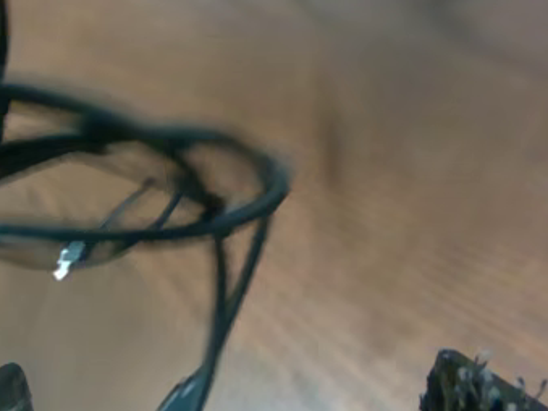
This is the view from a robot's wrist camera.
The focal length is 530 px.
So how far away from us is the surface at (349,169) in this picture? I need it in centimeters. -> 32.7
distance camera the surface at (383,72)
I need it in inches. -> 13.4
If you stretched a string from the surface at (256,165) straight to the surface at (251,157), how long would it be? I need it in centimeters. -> 0.8
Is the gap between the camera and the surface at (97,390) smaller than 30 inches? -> yes
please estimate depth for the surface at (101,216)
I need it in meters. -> 0.407
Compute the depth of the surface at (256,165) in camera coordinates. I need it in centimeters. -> 35.8
